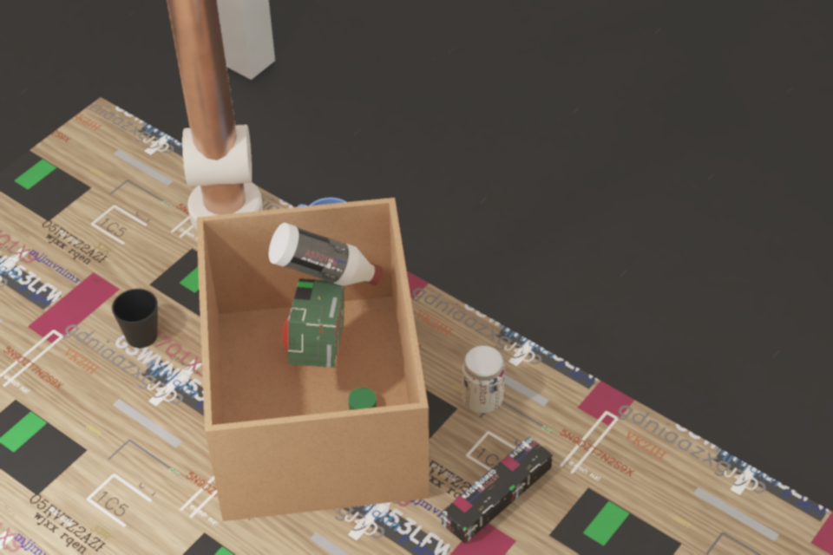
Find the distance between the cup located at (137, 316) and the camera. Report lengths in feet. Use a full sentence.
The z-distance from the camera to the cup located at (137, 316) is 8.0 feet.
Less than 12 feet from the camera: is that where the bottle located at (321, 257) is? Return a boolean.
True
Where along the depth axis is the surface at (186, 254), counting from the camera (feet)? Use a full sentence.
The surface at (186, 254) has a depth from the camera of 8.4 feet.
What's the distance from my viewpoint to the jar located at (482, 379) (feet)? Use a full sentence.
The jar located at (482, 379) lies at roughly 7.5 feet from the camera.
